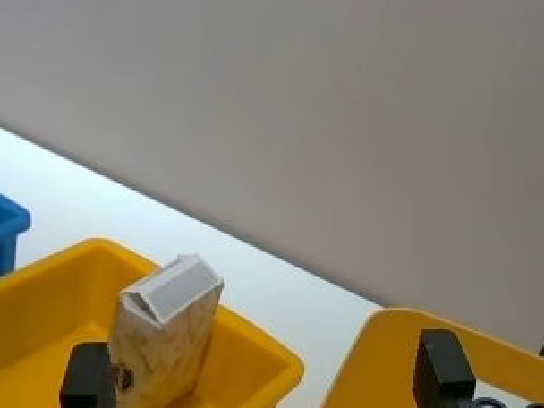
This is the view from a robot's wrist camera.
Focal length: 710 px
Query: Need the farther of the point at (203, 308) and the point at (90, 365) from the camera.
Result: point at (203, 308)
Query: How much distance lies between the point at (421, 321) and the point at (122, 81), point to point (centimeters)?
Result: 39.0
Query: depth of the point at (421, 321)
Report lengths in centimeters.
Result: 41.2
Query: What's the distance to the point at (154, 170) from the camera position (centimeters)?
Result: 69.1
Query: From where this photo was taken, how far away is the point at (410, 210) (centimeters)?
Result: 58.4
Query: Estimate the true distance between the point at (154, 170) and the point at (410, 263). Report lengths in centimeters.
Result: 26.2
